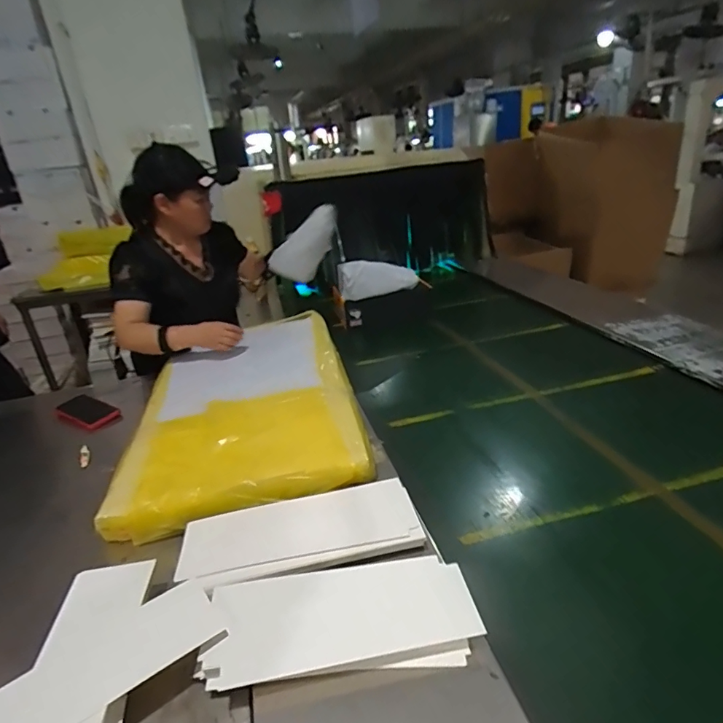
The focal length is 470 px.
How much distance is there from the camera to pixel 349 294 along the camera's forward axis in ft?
5.211

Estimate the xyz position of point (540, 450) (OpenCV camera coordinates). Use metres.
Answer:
(0.399, 0.197, 1.044)

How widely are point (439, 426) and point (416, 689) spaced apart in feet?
2.060

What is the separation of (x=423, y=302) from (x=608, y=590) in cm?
115.8

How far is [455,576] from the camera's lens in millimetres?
600

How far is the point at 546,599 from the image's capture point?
666mm

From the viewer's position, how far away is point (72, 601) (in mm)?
610

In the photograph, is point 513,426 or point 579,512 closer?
point 579,512

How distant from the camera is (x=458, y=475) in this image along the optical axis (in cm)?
109.6

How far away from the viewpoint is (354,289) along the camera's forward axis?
1588mm

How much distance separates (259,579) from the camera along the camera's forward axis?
62.9cm

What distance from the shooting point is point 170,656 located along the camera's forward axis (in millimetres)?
522

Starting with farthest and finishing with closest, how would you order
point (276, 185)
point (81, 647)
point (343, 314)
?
point (276, 185), point (343, 314), point (81, 647)

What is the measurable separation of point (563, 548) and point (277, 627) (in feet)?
1.443

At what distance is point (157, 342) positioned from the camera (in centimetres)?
134.8

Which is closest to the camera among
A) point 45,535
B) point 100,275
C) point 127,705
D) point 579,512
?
point 127,705

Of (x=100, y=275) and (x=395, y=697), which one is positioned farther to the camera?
(x=100, y=275)

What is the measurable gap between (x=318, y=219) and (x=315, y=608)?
1.152 metres

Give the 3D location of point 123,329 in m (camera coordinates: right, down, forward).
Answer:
(-0.689, -0.094, 1.357)

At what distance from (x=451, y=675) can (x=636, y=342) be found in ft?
3.651

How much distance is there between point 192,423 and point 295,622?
53.6cm

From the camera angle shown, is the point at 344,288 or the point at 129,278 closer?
the point at 129,278

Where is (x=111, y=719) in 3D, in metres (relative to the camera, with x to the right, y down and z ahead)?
(-0.253, 0.363, 0.475)
